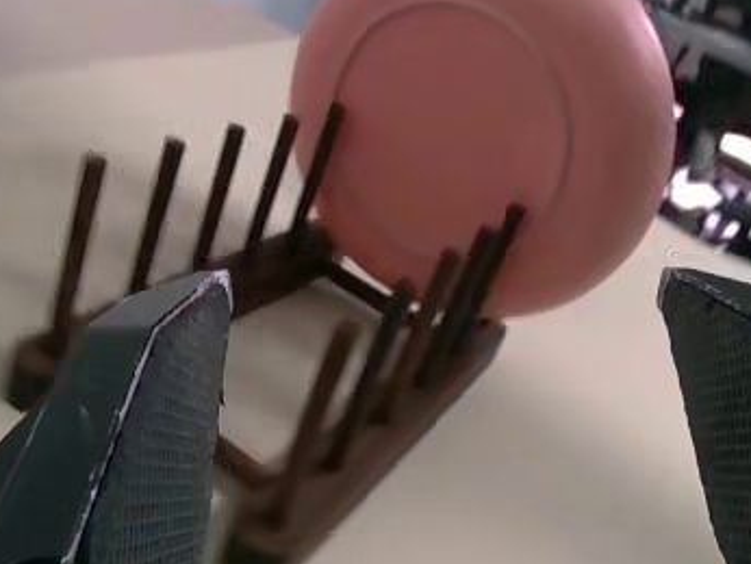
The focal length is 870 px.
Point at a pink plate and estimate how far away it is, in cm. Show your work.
Pixel: (489, 59)
Opposite edges: (301, 54), (670, 162)
Span in pixels = √((670 − 301)² + (162 − 54)²) = 384 px
Physical span ≈ 17.5 cm
Depth = focal length × physical span / span in pixels = 870 × 17.5 / 384 = 39.6 cm
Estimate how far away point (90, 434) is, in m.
0.07
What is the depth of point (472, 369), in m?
0.40
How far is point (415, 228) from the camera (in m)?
0.40
